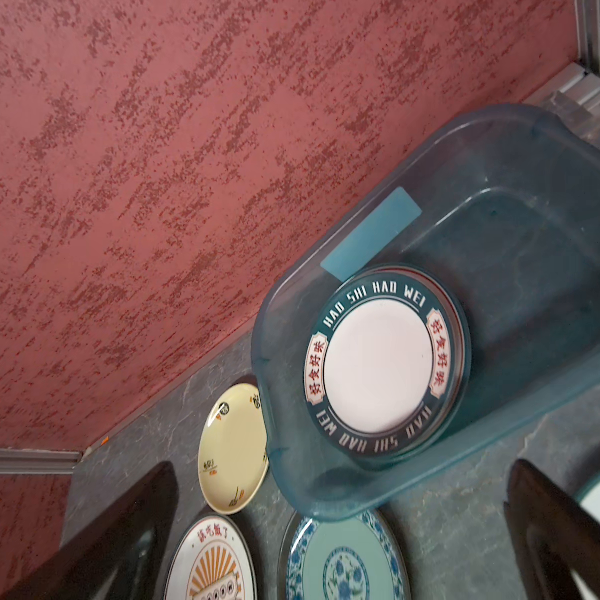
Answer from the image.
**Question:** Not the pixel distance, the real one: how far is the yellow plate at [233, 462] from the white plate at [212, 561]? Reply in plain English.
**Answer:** About 10.8 cm.

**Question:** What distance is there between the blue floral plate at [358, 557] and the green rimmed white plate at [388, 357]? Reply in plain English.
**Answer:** ~18.1 cm

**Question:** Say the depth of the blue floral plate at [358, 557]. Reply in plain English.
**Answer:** The camera is 32.4 cm from the blue floral plate at [358, 557].

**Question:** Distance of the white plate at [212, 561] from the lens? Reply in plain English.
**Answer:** Close to 42.8 cm.

